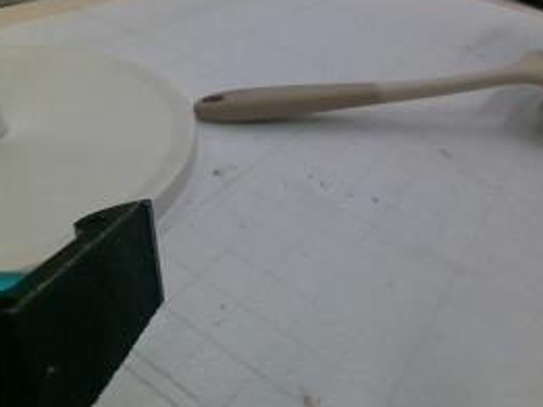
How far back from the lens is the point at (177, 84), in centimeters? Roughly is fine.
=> 32
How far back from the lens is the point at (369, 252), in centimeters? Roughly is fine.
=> 21
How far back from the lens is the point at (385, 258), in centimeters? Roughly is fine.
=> 21
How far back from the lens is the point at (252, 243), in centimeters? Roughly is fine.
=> 21
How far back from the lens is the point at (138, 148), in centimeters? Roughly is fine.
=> 24
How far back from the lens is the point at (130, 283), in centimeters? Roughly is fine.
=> 8
